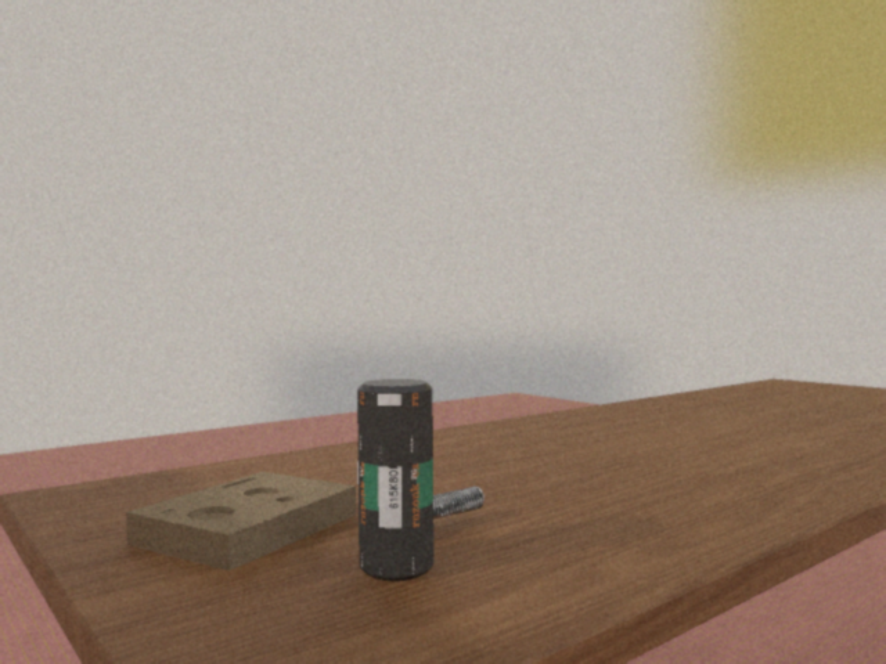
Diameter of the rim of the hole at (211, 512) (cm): 3.6
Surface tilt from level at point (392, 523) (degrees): 90
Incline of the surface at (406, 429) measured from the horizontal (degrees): 90
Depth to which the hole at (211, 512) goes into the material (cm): 0.6
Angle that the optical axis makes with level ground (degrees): 3
